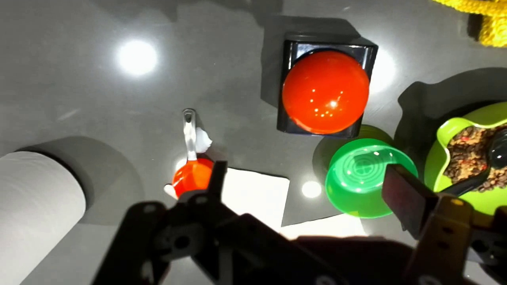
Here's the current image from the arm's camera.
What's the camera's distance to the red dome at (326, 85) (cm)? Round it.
28 cm
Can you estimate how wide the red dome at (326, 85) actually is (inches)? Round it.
3 in
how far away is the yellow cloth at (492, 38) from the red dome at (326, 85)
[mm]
193 mm
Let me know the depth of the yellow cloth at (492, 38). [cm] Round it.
31 cm
